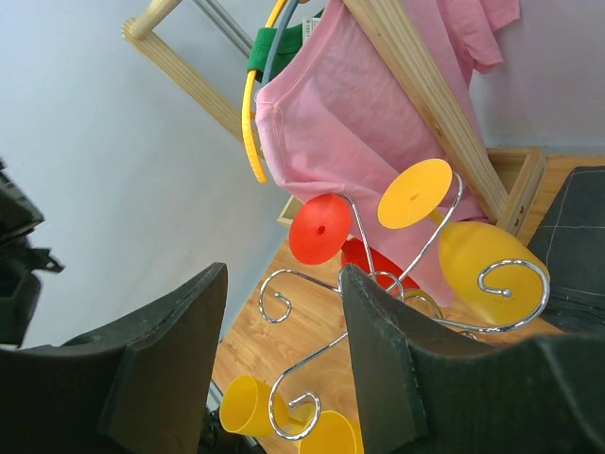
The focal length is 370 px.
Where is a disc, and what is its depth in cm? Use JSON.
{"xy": [419, 189], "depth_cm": 31.9}
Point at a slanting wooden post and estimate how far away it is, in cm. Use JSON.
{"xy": [383, 19], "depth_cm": 36.4}
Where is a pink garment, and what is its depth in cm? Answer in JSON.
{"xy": [341, 130], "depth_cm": 38.3}
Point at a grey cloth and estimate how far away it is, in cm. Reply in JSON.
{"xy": [568, 241], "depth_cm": 51.5}
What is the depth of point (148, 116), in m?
0.815
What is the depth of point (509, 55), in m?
0.539
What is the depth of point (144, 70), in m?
0.791
